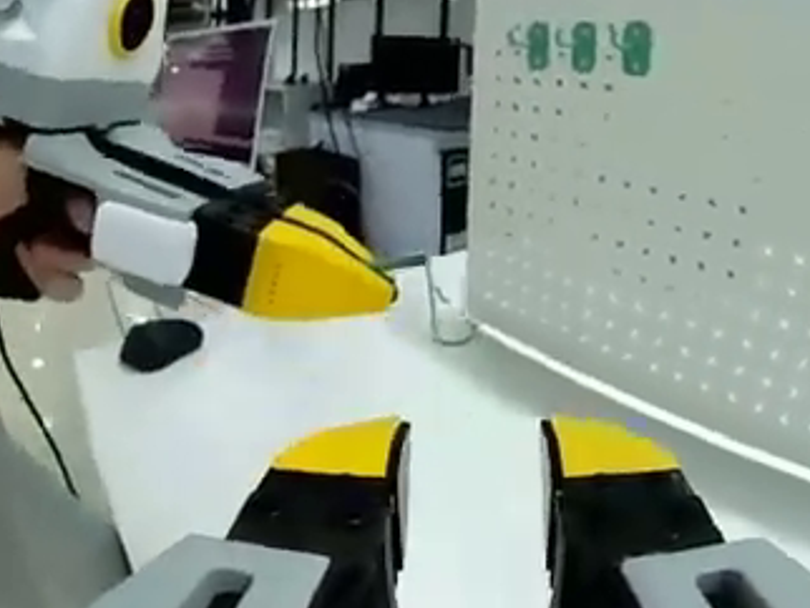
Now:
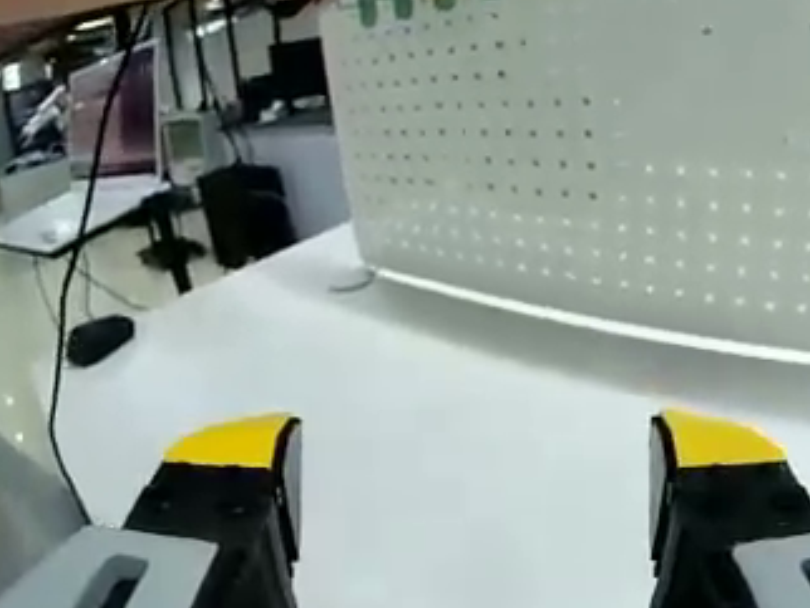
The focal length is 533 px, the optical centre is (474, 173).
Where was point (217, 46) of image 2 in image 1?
[315, 22]
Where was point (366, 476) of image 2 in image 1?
[462, 582]
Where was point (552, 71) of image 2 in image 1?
[743, 175]
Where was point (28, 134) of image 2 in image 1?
hidden
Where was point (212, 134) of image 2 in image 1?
[298, 110]
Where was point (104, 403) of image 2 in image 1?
[158, 422]
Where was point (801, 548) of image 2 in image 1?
on the gripper
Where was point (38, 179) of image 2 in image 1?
hidden
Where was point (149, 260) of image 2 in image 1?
hidden
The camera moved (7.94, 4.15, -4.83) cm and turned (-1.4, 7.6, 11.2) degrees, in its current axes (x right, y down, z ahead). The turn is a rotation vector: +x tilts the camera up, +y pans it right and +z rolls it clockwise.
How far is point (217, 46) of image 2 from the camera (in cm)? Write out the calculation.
Match in image 1: (315, 22)
Lens distortion: too large to triangulate
Depth: about 519.2 cm
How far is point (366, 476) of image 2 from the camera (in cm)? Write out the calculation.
Match in image 1: (462, 582)
Lens distortion: too large to triangulate
Depth: about 30.9 cm
